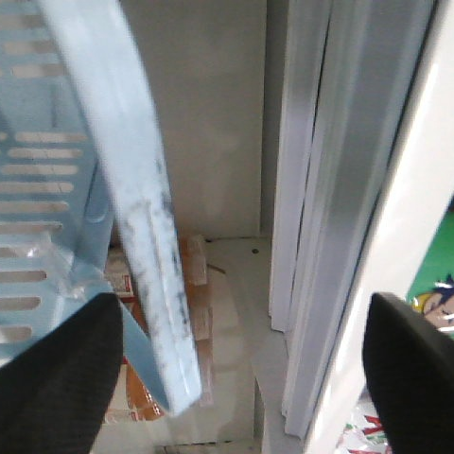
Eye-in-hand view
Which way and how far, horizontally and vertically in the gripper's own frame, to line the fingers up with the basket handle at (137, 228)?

2.8 cm to the left, 2.4 cm up.

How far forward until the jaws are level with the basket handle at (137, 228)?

1.0 cm.

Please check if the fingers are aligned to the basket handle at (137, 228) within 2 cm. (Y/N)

N

